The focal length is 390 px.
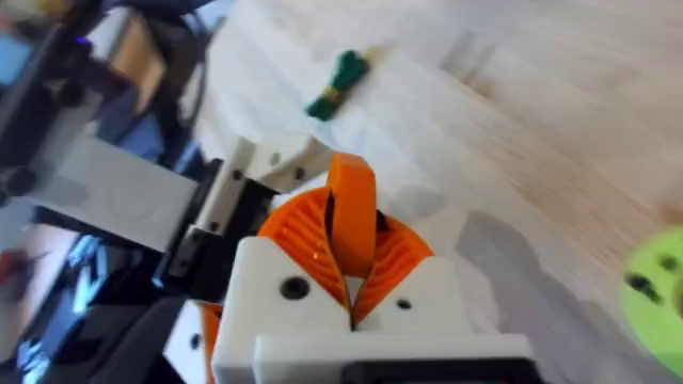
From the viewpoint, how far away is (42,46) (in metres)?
0.245

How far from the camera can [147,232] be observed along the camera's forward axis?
27.3 cm

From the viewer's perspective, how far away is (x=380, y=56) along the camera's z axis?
47.4 cm

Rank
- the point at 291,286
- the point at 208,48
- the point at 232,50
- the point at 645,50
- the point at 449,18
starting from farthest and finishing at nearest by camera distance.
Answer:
the point at 208,48 → the point at 232,50 → the point at 449,18 → the point at 645,50 → the point at 291,286

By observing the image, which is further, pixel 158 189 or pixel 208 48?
pixel 208 48

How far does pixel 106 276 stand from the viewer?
13.84 inches

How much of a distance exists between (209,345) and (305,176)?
125 millimetres

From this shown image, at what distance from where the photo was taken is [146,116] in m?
0.802

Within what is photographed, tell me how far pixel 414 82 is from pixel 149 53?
1.252 m

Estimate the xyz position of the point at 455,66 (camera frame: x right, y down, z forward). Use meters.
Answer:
(0.111, -0.122, 0.398)

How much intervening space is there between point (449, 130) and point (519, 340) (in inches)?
11.62

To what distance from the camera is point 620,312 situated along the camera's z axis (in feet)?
0.848

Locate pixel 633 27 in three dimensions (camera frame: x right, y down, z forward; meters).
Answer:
(0.220, -0.122, 0.299)

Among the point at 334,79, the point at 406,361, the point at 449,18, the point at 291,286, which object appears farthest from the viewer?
the point at 334,79

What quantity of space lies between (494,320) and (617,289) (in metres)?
0.088

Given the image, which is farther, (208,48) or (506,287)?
(208,48)

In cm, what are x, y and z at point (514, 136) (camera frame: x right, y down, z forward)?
(14.6, -4.4, 33.8)

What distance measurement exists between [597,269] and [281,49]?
53.2 centimetres

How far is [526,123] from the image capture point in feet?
1.098

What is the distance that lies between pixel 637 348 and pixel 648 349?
1.9 centimetres

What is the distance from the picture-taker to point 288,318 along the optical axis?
0.125m

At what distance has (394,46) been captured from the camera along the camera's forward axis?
46.3 centimetres

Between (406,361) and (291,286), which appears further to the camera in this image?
(291,286)
